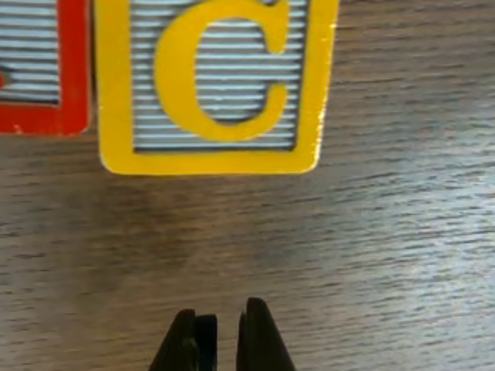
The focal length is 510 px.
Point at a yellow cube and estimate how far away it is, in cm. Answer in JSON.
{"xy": [219, 7], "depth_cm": 6.1}
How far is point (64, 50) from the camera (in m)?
0.061
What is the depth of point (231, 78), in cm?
6.5
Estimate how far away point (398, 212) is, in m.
0.111
